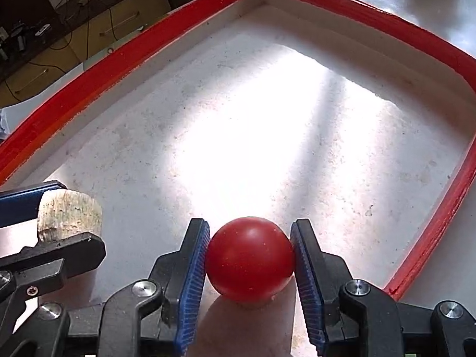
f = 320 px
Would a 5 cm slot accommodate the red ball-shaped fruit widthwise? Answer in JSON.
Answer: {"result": true}
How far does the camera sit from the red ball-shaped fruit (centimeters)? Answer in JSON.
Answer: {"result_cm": 10}
